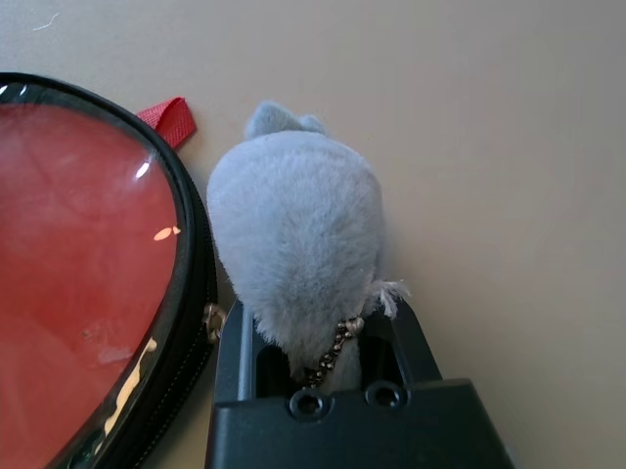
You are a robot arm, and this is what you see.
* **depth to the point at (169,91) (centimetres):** 20.8
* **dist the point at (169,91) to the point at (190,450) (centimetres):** 17.5
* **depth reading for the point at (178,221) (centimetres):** 15.2
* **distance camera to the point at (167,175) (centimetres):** 15.7
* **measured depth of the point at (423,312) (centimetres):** 15.5
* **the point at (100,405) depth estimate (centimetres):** 13.5
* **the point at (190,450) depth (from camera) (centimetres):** 14.5
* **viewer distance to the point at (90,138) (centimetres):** 16.9
